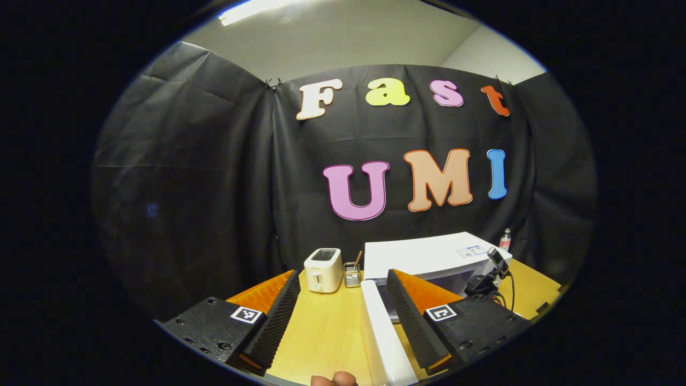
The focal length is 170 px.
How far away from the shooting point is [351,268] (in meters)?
0.681

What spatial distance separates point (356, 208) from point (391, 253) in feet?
1.201

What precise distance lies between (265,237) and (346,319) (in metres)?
0.601

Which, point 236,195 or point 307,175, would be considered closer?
point 236,195

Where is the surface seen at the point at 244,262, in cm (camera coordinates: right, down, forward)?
(-43.6, 33.0, 61.9)

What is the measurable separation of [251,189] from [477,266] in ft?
3.038

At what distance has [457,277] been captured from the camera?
13.15 inches

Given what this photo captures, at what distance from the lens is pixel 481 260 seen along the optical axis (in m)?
0.298

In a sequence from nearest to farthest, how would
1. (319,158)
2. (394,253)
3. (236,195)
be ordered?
(394,253)
(236,195)
(319,158)

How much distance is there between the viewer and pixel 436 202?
0.708m

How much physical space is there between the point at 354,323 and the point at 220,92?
44.26 inches

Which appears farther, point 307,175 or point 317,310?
point 307,175

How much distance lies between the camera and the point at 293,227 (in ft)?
2.841

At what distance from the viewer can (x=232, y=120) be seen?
583 mm

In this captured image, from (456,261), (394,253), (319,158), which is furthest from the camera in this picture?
(319,158)

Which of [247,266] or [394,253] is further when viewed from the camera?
[247,266]

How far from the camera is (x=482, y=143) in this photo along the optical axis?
2.037 feet

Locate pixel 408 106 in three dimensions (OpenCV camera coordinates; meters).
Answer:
(0.334, -0.526, 0.717)

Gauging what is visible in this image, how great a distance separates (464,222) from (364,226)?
19.83 inches

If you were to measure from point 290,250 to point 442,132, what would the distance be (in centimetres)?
106.8

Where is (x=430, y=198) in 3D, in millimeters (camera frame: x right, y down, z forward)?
(400, 9, 712)

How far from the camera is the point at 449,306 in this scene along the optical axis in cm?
6.3

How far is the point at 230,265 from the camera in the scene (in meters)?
0.523
